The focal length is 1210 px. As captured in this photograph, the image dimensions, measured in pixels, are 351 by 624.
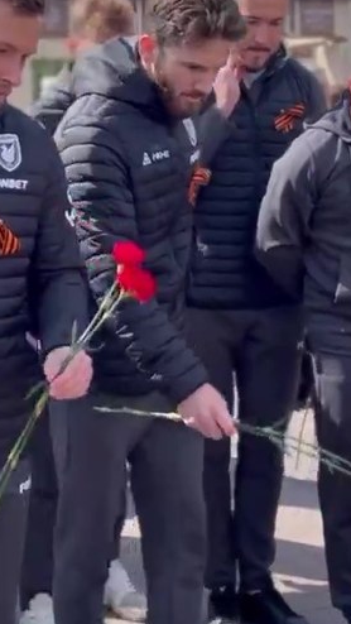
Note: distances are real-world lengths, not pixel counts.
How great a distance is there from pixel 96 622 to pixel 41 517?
0.79m

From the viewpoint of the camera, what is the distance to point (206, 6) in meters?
2.81

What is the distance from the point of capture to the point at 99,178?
2930mm

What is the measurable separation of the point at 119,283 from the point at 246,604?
183 cm

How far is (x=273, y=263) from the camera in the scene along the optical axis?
12.0ft

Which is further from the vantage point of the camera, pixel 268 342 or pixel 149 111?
pixel 268 342

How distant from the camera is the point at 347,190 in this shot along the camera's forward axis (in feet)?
11.4

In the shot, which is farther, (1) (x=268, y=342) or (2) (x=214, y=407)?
(1) (x=268, y=342)

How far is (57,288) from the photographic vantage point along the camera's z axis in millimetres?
2684

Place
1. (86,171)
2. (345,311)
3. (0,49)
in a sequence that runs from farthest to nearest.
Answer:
1. (345,311)
2. (86,171)
3. (0,49)

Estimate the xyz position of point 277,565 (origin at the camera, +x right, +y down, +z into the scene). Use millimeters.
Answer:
(384, 959, 4673)

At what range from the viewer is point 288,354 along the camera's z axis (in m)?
3.88

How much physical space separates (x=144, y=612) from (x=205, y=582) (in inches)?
11.9

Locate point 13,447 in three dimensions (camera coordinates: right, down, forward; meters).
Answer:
(-0.35, 0.30, 2.65)

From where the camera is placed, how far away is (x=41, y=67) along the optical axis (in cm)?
1556

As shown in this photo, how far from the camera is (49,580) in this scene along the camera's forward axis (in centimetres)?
399

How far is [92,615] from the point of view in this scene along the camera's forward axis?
3210 mm

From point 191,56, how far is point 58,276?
2.08 ft

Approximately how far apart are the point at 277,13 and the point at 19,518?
6.00 ft

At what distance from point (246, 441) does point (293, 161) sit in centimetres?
97

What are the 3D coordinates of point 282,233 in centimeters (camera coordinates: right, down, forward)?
(32, -23, 359)

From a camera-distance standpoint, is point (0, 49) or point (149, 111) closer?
point (0, 49)

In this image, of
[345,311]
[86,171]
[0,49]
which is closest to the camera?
[0,49]
